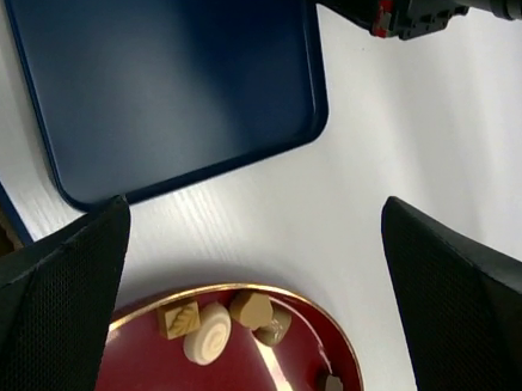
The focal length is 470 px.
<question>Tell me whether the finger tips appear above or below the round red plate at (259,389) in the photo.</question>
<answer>above</answer>
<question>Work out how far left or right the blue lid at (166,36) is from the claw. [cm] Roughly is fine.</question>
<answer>left: 5 cm</answer>
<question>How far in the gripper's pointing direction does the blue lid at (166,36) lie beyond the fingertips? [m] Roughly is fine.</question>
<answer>about 0.14 m</answer>
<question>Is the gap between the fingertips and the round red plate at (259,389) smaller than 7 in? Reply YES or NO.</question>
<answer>NO</answer>
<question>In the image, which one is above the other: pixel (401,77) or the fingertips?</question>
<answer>pixel (401,77)</answer>
